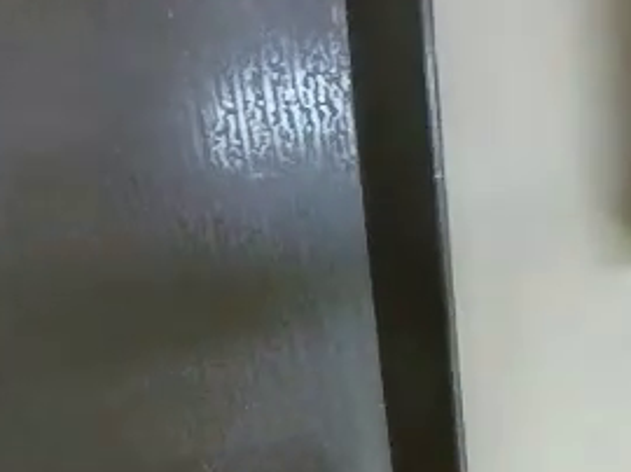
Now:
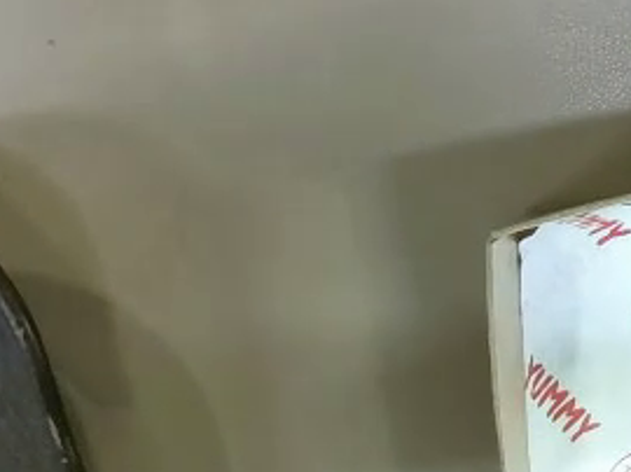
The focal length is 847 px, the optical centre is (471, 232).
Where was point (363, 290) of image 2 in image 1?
out of view
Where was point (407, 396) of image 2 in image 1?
[573, 1]
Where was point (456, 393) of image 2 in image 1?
[600, 3]
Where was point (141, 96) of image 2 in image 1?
out of view
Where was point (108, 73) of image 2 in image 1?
out of view
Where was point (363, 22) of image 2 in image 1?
out of view
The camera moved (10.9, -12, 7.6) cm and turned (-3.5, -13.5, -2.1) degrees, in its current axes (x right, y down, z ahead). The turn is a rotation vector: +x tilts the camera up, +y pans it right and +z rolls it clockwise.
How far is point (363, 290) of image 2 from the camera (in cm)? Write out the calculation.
Same point in image 1: out of view, so can't triangulate
Depth by eye ≈ 15.9 cm
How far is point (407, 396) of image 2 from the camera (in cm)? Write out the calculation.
Same point in image 1: (573, 1)
Lens distortion: too large to triangulate
Depth by eye ≈ 16.7 cm
